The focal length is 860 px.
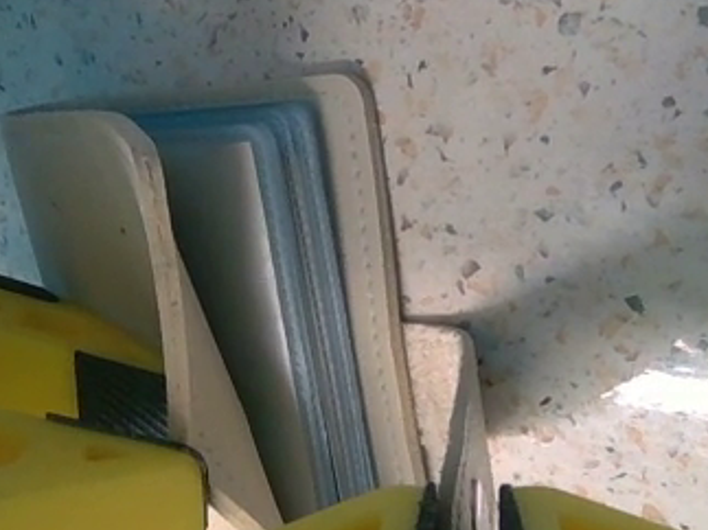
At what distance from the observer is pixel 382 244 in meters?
0.137

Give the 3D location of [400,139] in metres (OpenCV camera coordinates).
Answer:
(0.007, -0.019, 0.132)

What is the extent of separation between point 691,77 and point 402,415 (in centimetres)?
7.0

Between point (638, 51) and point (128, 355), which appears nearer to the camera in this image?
point (638, 51)

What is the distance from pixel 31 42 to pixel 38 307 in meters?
0.056

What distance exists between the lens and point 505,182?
4.87 inches

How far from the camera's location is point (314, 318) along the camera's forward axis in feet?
0.455

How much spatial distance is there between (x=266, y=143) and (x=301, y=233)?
1.5 centimetres

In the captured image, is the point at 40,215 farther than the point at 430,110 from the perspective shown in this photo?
Yes

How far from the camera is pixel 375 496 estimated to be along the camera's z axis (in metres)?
0.088

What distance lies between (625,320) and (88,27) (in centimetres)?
11.2

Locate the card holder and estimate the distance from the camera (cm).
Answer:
(266, 266), 13.7 cm

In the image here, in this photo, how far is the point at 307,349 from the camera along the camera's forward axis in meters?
0.139

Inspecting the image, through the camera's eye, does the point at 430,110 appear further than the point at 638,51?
Yes

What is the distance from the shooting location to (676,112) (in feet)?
0.347

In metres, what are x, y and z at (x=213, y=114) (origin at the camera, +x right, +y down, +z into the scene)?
(-0.023, -0.025, 0.143)

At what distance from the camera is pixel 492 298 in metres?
0.131

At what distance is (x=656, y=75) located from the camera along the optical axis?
10.6cm
